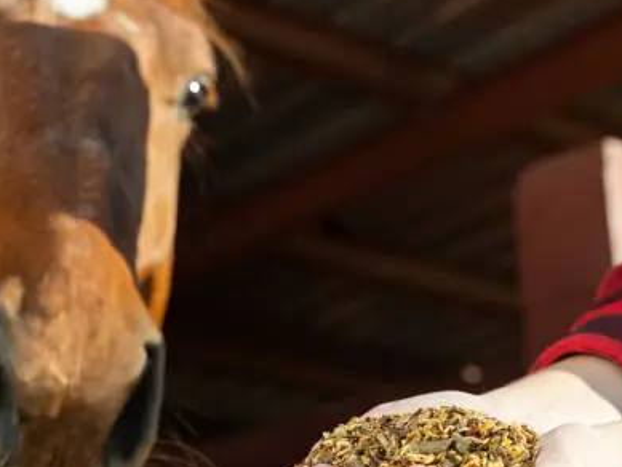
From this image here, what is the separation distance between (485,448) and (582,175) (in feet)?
3.26

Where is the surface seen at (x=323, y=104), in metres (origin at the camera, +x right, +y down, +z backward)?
(0.03, -0.29, -2.65)

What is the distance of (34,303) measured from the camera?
3.67 ft

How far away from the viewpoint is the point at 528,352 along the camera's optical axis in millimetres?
1535

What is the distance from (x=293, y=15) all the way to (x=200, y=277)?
1.05 meters

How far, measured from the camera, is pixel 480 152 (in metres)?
2.96

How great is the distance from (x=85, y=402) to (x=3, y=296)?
130mm

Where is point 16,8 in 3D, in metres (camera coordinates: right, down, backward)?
(-0.34, -0.26, -1.35)

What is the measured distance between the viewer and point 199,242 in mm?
2962

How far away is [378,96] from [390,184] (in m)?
0.37

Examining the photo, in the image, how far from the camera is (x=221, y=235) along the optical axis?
2.97m

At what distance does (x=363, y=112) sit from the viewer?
271cm

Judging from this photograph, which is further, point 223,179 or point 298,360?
point 298,360

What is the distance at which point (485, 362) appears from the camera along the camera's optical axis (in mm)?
3887

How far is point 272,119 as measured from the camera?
2659 mm

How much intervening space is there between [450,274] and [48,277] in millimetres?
2391

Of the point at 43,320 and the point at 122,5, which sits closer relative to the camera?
the point at 43,320

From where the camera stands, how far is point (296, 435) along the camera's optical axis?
2.15m

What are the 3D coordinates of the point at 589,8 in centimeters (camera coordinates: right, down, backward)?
(55, -44, -238)

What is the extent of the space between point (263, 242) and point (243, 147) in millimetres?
355

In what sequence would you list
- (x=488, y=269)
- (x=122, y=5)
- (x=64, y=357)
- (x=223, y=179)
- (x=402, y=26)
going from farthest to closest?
(x=488, y=269) → (x=223, y=179) → (x=402, y=26) → (x=122, y=5) → (x=64, y=357)

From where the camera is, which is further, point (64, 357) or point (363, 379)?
point (363, 379)

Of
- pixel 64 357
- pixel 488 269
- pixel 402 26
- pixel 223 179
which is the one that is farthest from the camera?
pixel 488 269
